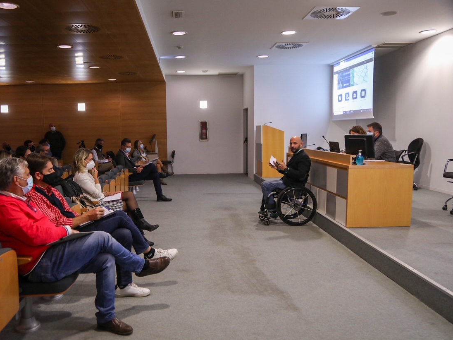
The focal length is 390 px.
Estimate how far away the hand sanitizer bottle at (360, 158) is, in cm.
484.0
